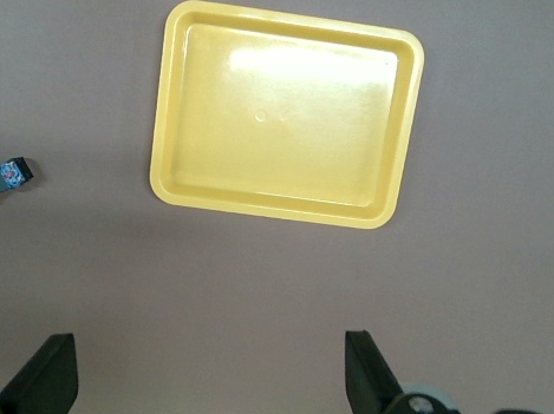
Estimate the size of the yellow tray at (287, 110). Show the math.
Real span ≈ 33.0 cm
Edges: (159, 98), (409, 134)
Apparent span = √((409 − 159)² + (134 − 98)²) = 253 px
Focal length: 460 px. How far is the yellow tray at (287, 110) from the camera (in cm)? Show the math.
Depth = focal length × real span / apparent span = 460 × 33.0 / 253 = 60.0 cm
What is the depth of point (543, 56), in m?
0.61
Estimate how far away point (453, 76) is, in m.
0.61
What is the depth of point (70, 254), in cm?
65.2
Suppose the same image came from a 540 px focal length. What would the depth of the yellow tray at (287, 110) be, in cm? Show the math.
Depth = focal length × real span / apparent span = 540 × 33.0 / 253 = 70.4 cm
